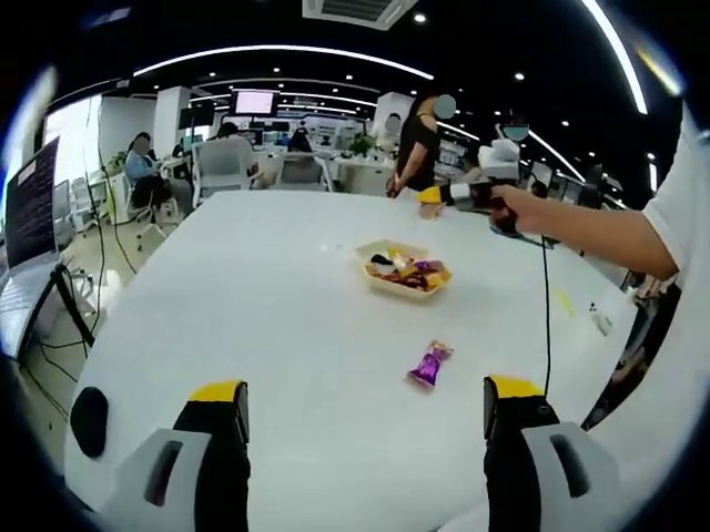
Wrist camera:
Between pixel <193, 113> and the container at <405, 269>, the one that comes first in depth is the container at <405, 269>.
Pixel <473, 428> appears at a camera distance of 0.221 m.
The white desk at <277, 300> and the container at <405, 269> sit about 0.260 m from each other.
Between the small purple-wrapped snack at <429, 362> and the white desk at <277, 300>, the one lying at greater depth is the white desk.
